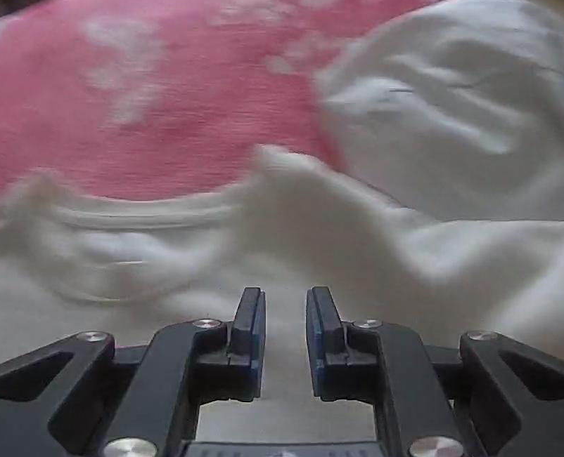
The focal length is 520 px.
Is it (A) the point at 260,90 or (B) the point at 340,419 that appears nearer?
(B) the point at 340,419

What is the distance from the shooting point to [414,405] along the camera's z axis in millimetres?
68

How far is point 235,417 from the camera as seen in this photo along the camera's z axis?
21.3cm

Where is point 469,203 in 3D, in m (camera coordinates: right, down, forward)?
(0.085, -0.010, 0.227)

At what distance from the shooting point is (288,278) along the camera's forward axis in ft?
0.81

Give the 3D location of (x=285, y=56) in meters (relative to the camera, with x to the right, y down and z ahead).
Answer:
(0.002, -0.116, 0.339)

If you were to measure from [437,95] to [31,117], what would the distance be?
32.1 cm

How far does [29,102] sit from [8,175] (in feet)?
0.28

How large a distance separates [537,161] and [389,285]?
0.294 ft

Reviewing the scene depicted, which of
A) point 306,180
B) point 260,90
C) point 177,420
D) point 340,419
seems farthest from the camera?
point 260,90

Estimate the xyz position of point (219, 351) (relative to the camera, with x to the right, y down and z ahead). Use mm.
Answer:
(-12, 23, 96)

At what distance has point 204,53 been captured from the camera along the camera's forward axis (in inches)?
14.43

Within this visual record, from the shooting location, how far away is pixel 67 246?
29.7 centimetres

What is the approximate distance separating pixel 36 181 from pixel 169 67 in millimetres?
130

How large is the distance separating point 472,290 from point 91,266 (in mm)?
202

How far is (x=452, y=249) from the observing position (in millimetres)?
214

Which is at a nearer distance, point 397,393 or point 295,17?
point 397,393

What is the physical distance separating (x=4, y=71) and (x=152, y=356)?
1.583ft

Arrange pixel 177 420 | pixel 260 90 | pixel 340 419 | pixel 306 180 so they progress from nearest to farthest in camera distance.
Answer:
pixel 177 420 → pixel 340 419 → pixel 306 180 → pixel 260 90

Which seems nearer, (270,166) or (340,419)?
(340,419)

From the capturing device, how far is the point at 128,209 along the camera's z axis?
11.88 inches

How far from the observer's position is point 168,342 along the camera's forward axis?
0.09 m

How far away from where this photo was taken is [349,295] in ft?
0.77
